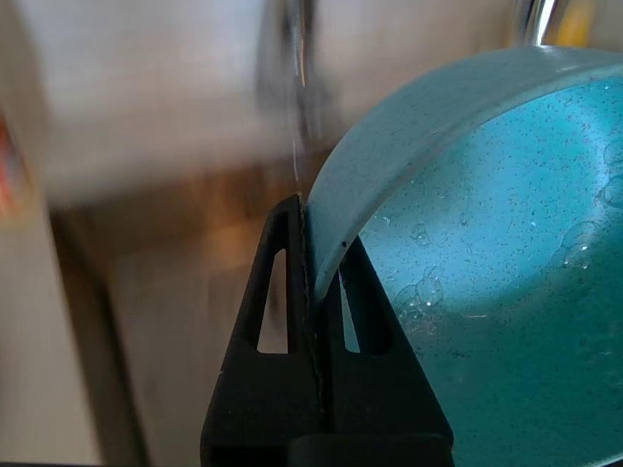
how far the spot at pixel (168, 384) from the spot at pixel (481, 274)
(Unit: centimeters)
48 cm
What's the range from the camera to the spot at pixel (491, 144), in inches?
6 in
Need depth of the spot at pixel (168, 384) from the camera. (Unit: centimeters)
55 cm
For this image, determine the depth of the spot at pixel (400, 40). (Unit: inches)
24 in
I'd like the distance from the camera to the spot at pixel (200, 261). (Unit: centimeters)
63 cm
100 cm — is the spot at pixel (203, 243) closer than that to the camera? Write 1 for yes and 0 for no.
1
